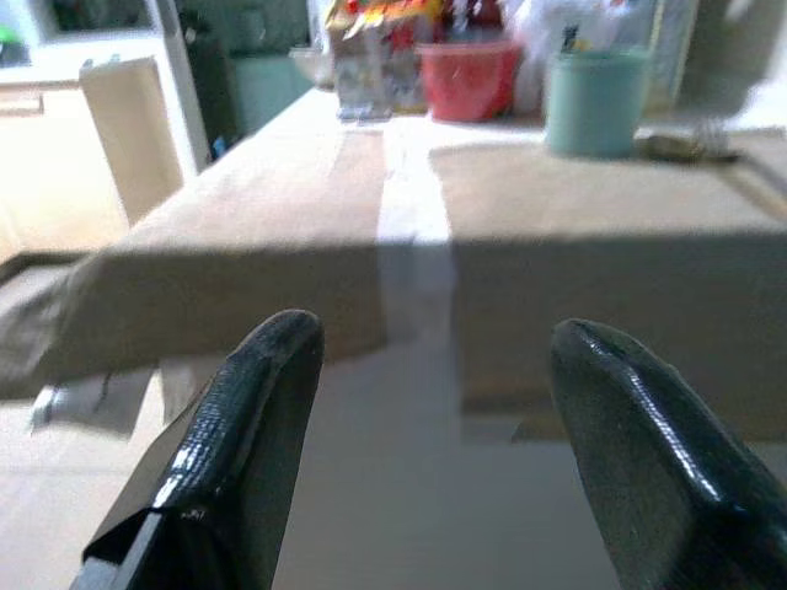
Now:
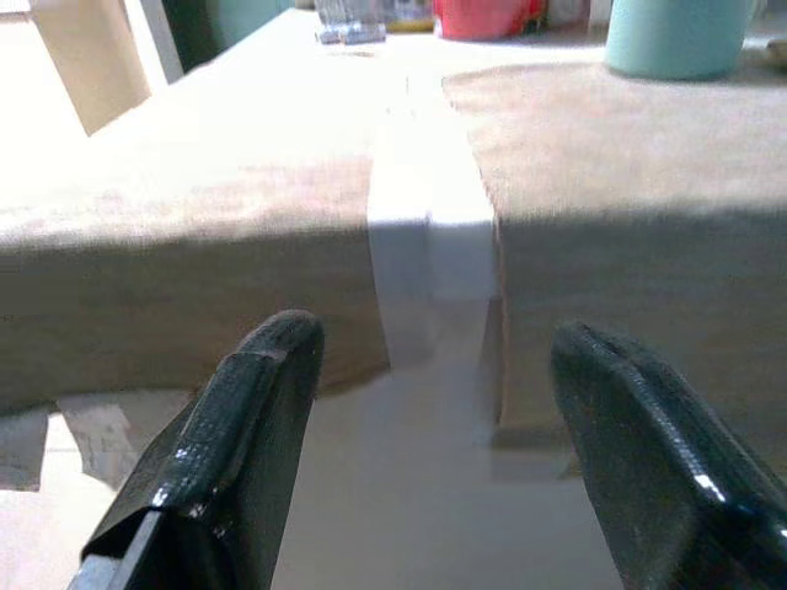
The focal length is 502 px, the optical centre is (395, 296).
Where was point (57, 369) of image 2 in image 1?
[166, 337]
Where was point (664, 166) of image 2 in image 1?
[560, 211]
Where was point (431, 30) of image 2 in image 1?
[424, 114]
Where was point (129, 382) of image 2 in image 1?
[212, 349]
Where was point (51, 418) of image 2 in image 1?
[152, 373]
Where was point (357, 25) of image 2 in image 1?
[369, 108]
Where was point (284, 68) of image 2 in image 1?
[313, 140]
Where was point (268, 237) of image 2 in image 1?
[316, 249]
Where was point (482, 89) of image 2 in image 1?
[457, 160]
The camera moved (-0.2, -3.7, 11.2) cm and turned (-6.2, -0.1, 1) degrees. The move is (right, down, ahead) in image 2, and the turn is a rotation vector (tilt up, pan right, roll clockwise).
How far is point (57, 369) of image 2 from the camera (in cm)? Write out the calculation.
Match in image 1: (166, 337)
Lens distortion: small
Without the rotation = (166, 337) rotated by (6.2, 0.1, -1) degrees = (168, 287)
Parallax in x = 168 - 57 = 111 px
Pixels from centre = 168 - 395 = -227 px
Depth = (focal length * move right - pixels from centre * move ahead) / parallax = (502 * (-0.2) - (-227) * 11.2) / 111 = (-100.4 - (-2542.4)) / 111 = 2442 / 111 = 22.0 cm
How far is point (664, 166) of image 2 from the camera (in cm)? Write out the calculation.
Match in image 1: (560, 211)
Lens distortion: small
Without the rotation = (560, 211) rotated by (6.2, 0.1, -1) degrees = (563, 151)
Parallax in x = 563 - 664 = -101 px
Pixels from centre = 563 - 395 = 168 px
Depth = (focal length * move right - pixels from centre * move ahead) / parallax = (502 * (-0.2) - 168 * 11.2) / (-101) = (-100.4 - 1881.6) / (-101) = -1982 / (-101) = 19.6 cm
